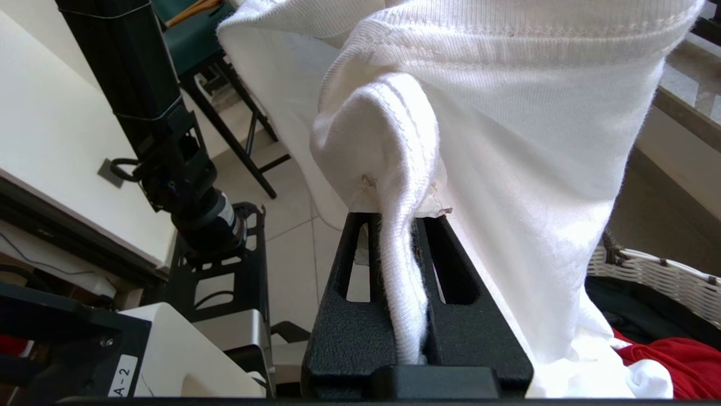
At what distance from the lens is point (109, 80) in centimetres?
37.8

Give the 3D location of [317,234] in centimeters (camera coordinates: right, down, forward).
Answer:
(-14.9, 10.1, 121.1)

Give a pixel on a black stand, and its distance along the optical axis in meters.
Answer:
[169, 169], 0.467 meters

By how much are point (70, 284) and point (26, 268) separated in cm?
14.5

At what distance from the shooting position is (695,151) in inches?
24.17

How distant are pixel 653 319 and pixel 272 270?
1.012 meters

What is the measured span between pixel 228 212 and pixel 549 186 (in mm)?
513

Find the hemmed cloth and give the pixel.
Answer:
[535,140]

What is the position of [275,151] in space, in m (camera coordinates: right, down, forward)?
(-0.399, -0.238, 1.667)

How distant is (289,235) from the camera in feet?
4.188

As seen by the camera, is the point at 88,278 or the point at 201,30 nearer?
the point at 201,30

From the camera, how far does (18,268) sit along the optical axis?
1.188 metres

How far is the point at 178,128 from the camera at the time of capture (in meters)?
0.446

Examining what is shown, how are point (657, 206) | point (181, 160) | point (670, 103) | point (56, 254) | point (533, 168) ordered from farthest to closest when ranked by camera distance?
point (56, 254) → point (657, 206) → point (670, 103) → point (181, 160) → point (533, 168)

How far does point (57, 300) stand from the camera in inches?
8.48

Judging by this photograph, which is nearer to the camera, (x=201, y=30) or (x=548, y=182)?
(x=548, y=182)

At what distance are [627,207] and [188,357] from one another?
2.979 ft

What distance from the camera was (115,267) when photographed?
1372 millimetres

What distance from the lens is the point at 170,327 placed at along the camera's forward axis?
27.2 cm
